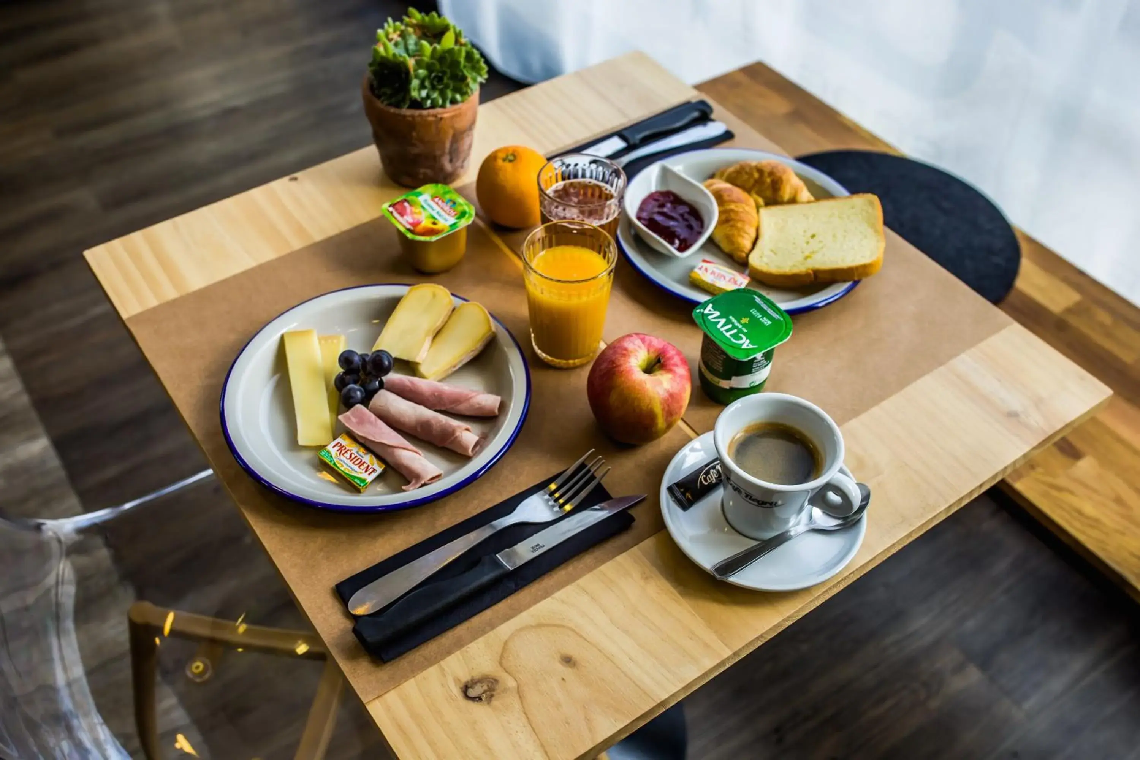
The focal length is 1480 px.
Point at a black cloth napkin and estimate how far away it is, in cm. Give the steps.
Position in the image: (472, 559)
Edge pixels: (353, 626), (627, 512)
Apparent size = √((627 - 353)² + (626 - 512)²) = 297 px
True size ≈ 20.1 cm
Depth = focal length · true size / apparent size = 1480 · 20.1 / 297 = 100.2 cm
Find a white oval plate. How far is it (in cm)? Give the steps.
Position in the image: (360, 326)
Edge pixels: (221, 408), (529, 401)
Apparent size = √((529 - 221)² + (408 - 401)²) = 308 px
True size ≈ 22.9 cm
Depth = focal length · true size / apparent size = 1480 · 22.9 / 308 = 110.0 cm
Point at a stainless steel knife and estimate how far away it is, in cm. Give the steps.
Position in the image: (488, 570)
Edge pixels: (369, 634), (643, 494)
Apparent size = √((643 - 369)² + (634 - 494)²) = 308 px
True size ≈ 20.5 cm
Depth = focal length · true size / apparent size = 1480 · 20.5 / 308 = 98.5 cm
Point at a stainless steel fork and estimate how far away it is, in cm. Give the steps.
Position in the image: (449, 551)
Edge pixels: (349, 608), (609, 467)
Apparent size = √((609 - 349)² + (608 - 467)²) = 296 px
True size ≈ 20.6 cm
Depth = focal length · true size / apparent size = 1480 · 20.6 / 296 = 103.0 cm
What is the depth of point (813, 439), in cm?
101.4
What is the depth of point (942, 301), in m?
1.21
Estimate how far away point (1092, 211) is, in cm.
167.6
